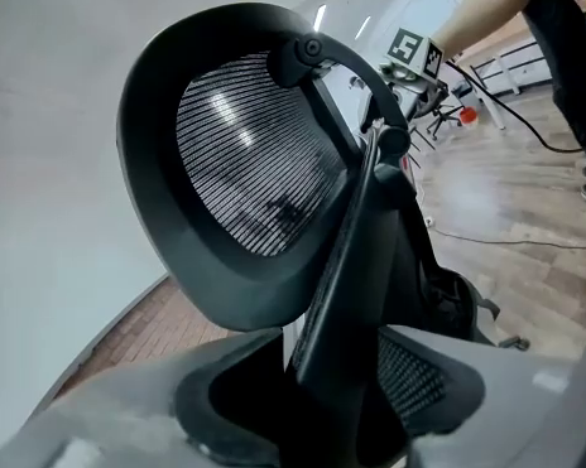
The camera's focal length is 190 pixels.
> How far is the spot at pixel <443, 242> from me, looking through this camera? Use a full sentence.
The distance from the camera to the spot at pixel <443, 242> is 42 inches.
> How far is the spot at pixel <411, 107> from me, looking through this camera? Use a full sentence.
The distance from the camera to the spot at pixel <411, 107> is 11 inches.
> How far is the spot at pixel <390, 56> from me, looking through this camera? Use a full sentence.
The distance from the camera to the spot at pixel <390, 56> is 9 inches.
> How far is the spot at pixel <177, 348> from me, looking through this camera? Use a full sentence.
The distance from the camera to the spot at pixel <177, 348> is 41 inches.
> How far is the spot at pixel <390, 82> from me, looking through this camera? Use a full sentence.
The distance from the camera to the spot at pixel <390, 82> is 11 inches.
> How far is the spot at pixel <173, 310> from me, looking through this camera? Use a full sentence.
The distance from the camera to the spot at pixel <173, 310> is 50 inches.
